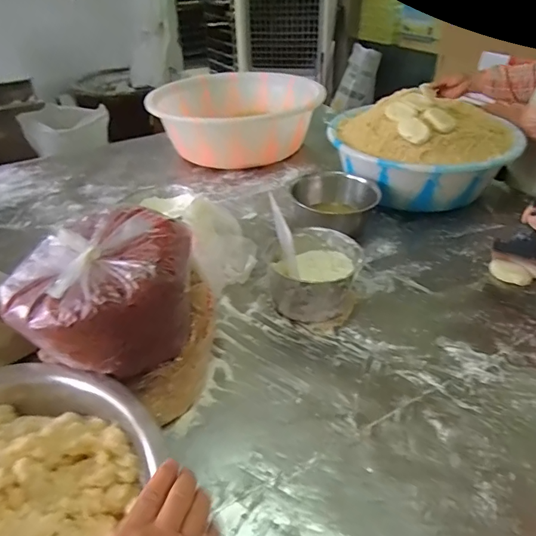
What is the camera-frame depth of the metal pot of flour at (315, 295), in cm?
69.0
